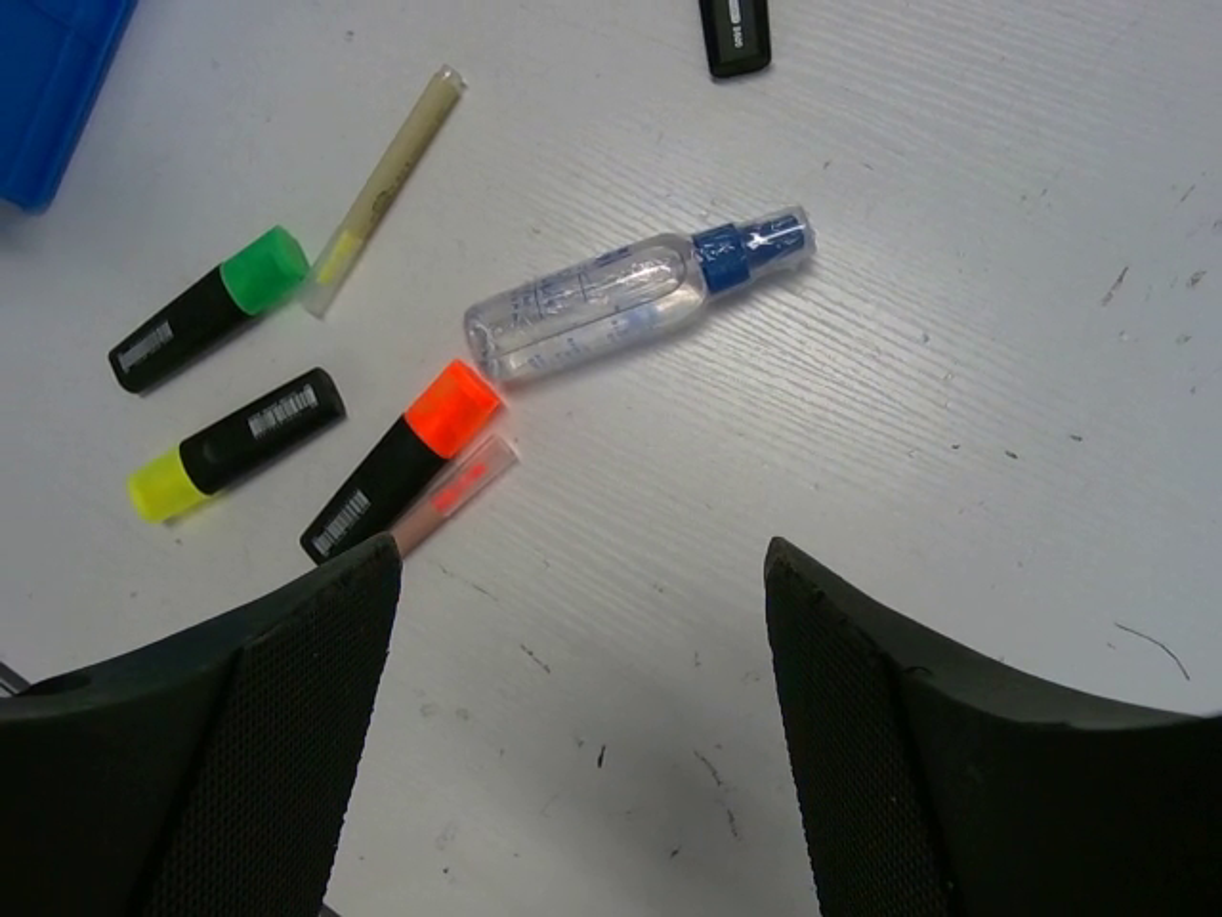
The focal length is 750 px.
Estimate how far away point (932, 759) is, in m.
0.072
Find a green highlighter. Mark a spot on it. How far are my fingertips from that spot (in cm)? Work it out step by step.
Where the fingertips would meet: at (579, 553), depth ~ 14.9 cm
Green highlighter: at (249, 285), depth ~ 32.0 cm
Forward = object depth - fingertip depth = 32.0 - 14.9 = 17.1 cm
Right of the fingertips ~ -15.0 cm
Down from the fingertips ~ -9.6 cm
Distance = sqrt(forward**2 + right**2 + down**2) = sqrt(17.1**2 + (-15.0)**2 + (-9.6)**2) = 24.7 cm
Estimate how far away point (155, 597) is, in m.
0.345
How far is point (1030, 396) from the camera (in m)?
0.266
